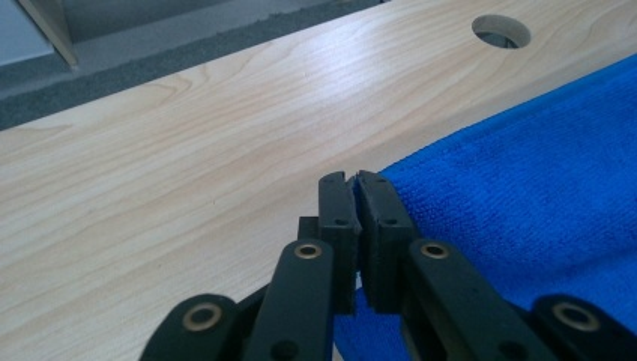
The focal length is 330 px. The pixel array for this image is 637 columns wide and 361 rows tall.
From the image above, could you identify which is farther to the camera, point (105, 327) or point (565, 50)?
point (565, 50)

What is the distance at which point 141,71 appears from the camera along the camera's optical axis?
109.9 centimetres

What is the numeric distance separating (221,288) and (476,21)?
11.69 inches

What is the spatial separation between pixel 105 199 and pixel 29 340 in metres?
0.073

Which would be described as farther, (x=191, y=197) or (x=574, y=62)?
(x=574, y=62)

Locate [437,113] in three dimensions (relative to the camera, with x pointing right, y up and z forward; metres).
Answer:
(0.082, 0.046, 0.224)

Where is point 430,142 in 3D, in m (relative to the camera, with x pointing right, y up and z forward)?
(0.072, 0.025, 0.210)

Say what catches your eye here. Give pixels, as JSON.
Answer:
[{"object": "cloth", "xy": [526, 203]}]

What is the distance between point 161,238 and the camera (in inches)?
6.79

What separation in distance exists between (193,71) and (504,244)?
0.231m

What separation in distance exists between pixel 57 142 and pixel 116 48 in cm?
119.7

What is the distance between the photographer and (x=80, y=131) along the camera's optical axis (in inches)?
8.32

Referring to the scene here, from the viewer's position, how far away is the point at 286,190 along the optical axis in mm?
189

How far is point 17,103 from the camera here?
1.012 meters

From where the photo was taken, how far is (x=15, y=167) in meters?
0.195

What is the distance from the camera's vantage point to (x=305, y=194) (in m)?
0.188

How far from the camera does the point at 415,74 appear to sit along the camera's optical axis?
0.245 m
